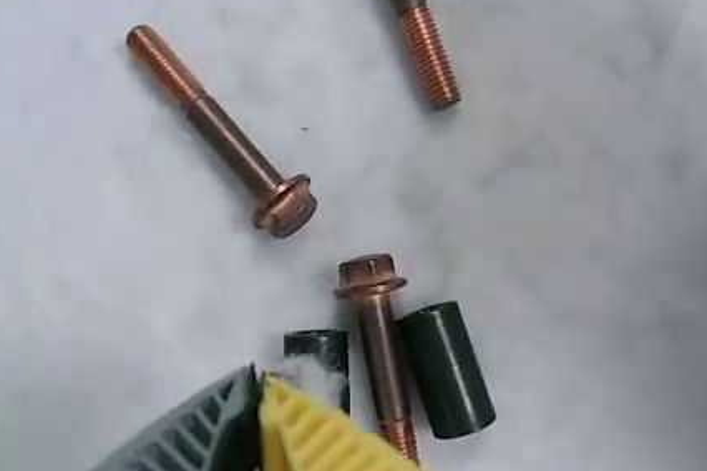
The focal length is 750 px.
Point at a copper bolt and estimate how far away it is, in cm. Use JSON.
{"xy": [286, 208], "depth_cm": 20.7}
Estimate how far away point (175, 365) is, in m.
0.226
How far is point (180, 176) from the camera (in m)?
0.227
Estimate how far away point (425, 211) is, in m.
0.216
